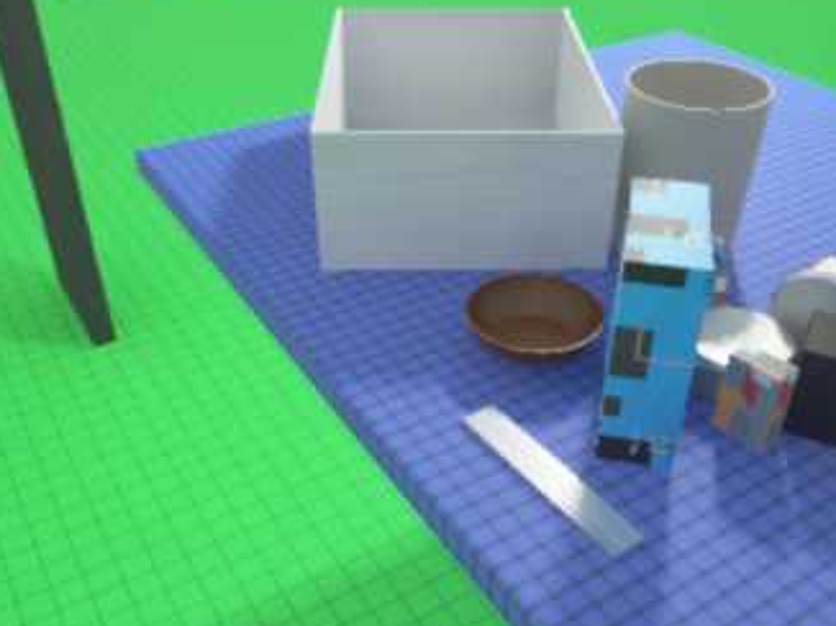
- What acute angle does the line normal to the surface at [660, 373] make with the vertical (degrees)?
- approx. 90°
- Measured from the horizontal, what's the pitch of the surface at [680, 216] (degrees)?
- approx. 0°
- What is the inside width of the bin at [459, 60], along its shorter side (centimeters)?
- approx. 25 cm
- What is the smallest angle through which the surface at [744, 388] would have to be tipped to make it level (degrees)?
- approx. 90°
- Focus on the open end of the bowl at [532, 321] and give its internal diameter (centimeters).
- approx. 10 cm
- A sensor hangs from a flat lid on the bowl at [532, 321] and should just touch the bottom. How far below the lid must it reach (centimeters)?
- approx. 3 cm
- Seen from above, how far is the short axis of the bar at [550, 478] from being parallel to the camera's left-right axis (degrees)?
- approx. 34°
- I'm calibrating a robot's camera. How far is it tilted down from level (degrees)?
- approx. 34°
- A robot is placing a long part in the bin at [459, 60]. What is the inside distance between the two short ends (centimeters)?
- approx. 33 cm
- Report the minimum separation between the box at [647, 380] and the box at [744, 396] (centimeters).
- approx. 3 cm
